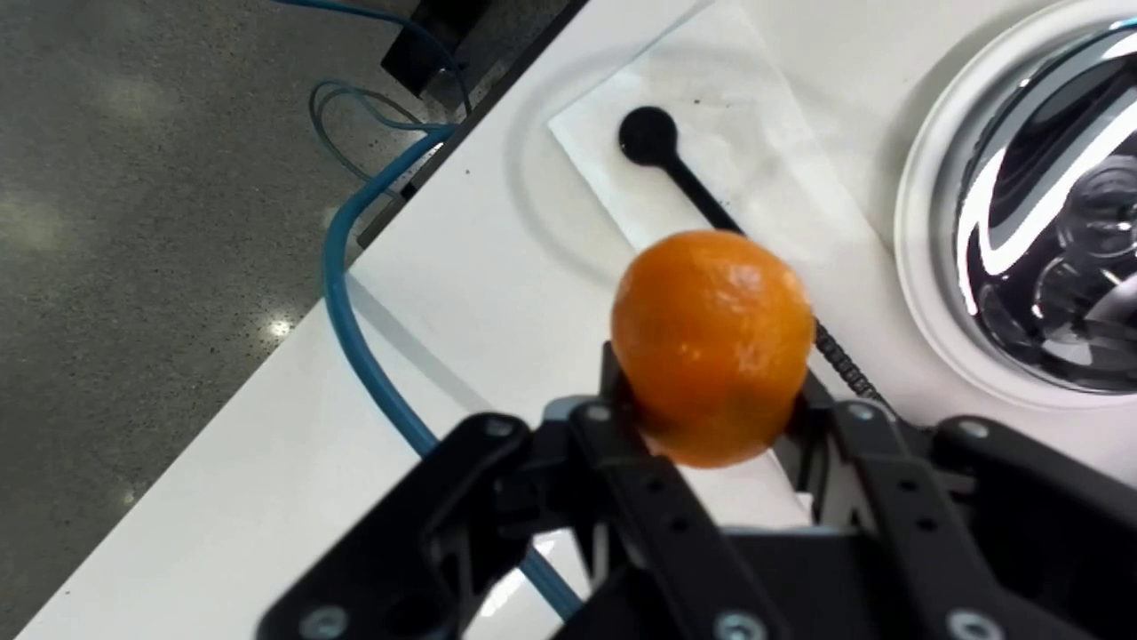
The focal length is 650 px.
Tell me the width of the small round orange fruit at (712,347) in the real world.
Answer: 4.4 centimeters
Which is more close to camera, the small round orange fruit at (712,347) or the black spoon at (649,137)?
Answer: the small round orange fruit
